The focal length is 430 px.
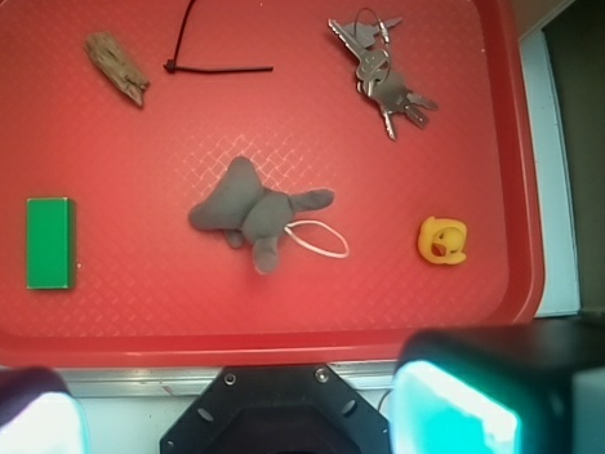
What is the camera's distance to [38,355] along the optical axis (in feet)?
0.830

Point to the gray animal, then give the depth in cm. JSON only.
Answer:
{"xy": [253, 212], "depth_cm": 27.4}

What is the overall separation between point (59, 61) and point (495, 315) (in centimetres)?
36.4

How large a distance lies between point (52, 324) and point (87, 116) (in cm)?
14.8

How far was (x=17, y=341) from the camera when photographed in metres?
0.257

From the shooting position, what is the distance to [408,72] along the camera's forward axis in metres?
0.329

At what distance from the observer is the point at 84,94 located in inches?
11.36

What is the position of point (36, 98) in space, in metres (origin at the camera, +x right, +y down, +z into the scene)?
(-0.190, -0.094, 0.283)

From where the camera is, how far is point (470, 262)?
0.317m

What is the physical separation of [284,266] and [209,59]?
159 millimetres

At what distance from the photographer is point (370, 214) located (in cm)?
31.0

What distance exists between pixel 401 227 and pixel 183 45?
205 mm

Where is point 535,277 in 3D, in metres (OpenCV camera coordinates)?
(0.164, 0.036, 0.311)

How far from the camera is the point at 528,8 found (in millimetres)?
330

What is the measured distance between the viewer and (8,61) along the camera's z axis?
0.282 metres
